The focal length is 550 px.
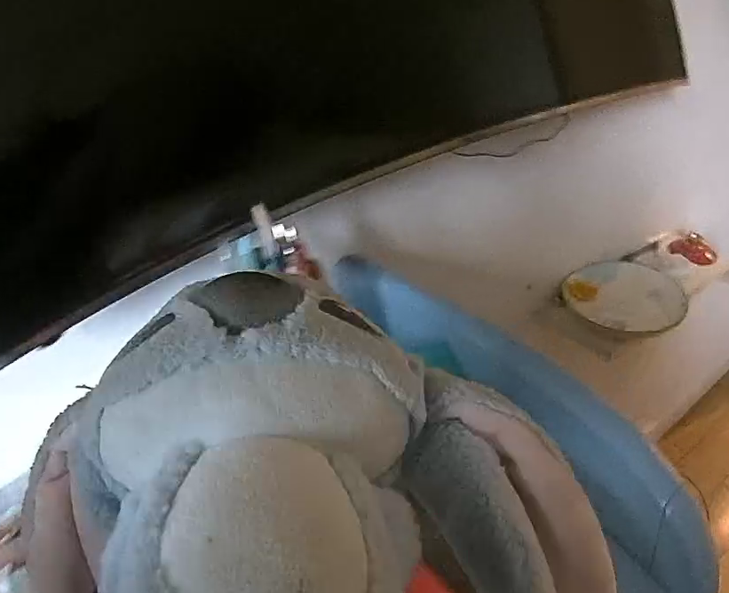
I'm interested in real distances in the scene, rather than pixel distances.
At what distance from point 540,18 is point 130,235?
46.9 cm

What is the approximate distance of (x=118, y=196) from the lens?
0.36 metres

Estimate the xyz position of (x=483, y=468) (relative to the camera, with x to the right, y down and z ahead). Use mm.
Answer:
(27, 36, 113)

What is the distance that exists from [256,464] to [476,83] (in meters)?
0.50

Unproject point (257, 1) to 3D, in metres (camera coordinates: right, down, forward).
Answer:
(-0.065, -0.231, 0.373)

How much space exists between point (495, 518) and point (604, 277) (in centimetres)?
80.6

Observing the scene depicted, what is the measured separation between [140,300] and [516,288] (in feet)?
1.67

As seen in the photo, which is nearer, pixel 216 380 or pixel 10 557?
pixel 216 380

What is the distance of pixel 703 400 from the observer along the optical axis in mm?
1315

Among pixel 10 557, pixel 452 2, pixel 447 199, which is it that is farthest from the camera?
pixel 447 199

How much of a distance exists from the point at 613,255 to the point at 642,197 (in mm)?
124

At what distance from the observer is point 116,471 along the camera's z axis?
93mm

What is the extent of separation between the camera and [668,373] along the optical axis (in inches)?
40.73

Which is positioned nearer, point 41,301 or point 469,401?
point 469,401

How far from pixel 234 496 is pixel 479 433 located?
60 millimetres

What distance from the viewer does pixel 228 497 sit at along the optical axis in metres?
0.08

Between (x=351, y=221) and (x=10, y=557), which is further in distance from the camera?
(x=351, y=221)

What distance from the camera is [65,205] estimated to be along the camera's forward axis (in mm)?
347

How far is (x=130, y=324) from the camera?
50.0cm

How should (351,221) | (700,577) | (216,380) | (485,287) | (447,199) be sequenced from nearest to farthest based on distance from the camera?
(216,380) → (700,577) → (351,221) → (447,199) → (485,287)

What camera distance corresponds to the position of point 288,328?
0.339 feet

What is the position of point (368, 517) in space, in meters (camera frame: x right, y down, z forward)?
(0.002, 0.036, 0.086)

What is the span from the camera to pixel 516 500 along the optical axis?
0.11 metres
